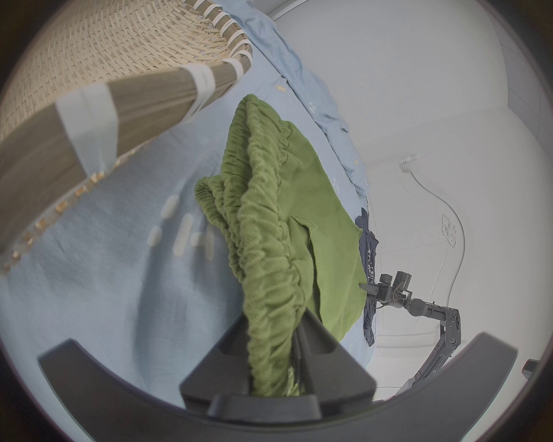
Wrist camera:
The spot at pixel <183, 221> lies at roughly 3 in from the camera.
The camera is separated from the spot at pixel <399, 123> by 45 in.
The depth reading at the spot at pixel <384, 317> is 27 in.
